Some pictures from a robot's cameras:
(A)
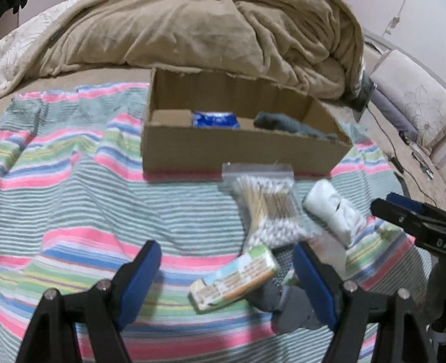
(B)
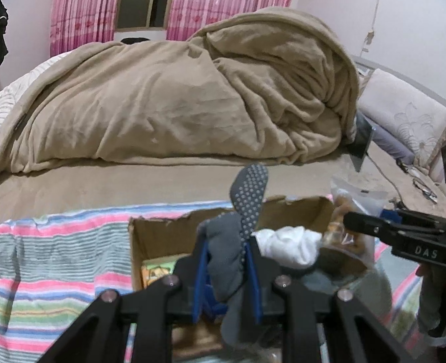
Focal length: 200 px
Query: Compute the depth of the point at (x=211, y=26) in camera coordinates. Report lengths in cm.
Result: 47.1
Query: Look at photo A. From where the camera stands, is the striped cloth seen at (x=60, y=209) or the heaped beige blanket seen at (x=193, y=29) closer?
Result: striped cloth
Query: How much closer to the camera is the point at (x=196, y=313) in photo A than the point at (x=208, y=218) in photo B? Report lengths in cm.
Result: 7.1
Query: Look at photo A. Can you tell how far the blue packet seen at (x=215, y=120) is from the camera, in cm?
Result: 25.3
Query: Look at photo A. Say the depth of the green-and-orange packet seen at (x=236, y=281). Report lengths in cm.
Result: 12.6
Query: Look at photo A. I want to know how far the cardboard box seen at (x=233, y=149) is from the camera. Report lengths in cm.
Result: 19.5
